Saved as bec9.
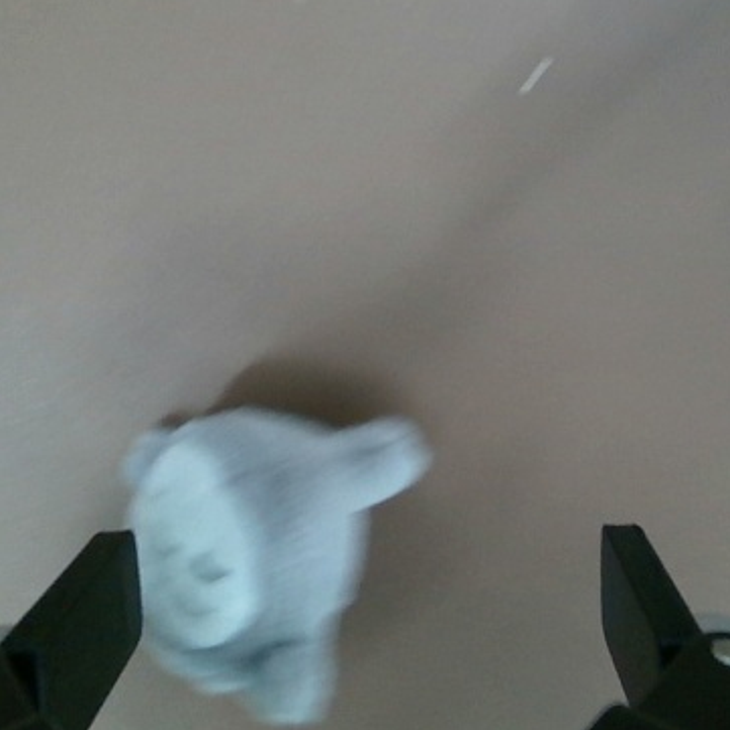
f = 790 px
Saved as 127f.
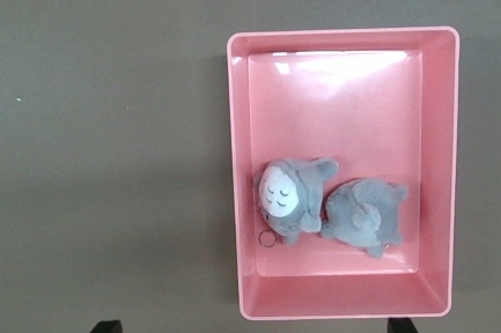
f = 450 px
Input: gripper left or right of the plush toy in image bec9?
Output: Right
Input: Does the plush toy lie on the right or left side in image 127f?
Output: Right
